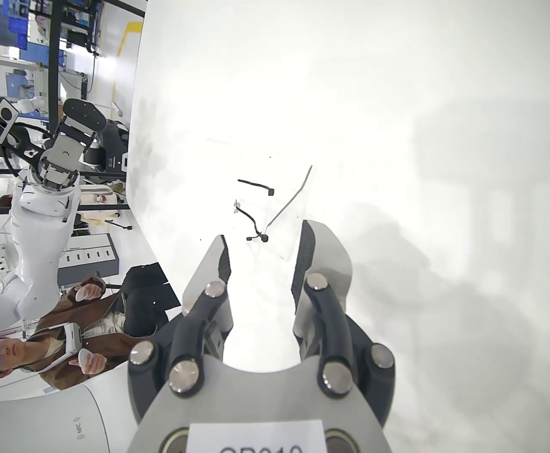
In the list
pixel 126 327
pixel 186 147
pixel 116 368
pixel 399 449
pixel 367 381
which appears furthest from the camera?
pixel 126 327

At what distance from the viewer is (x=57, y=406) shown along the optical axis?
0.350m

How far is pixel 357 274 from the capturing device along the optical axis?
0.148 meters

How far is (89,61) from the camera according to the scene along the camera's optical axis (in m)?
2.968

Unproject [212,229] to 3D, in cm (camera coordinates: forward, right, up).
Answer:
(27.1, -7.2, -0.6)

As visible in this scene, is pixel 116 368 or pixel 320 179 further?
pixel 116 368

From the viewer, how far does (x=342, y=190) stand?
14.8cm

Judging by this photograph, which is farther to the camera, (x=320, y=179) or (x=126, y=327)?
(x=126, y=327)

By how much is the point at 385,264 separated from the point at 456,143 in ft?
0.263

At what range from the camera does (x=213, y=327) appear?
0.249 ft

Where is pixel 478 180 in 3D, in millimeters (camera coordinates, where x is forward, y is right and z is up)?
(98, 107, 23)

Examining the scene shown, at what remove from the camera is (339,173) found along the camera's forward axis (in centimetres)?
14.9

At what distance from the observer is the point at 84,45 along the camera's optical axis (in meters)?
2.828

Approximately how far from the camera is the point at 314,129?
6.21 inches

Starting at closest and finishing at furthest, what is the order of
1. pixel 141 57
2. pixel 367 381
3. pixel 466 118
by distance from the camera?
pixel 367 381
pixel 466 118
pixel 141 57

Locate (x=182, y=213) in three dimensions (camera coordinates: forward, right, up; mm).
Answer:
(325, -133, 17)

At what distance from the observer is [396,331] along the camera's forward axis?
0.439 feet

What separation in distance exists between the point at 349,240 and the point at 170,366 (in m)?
0.127

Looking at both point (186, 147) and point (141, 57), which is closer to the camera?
point (186, 147)

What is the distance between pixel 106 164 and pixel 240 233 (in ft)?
8.301

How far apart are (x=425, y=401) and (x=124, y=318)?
4.251 feet

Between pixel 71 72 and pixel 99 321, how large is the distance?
419.8 centimetres

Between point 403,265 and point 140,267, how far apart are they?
113.5 cm
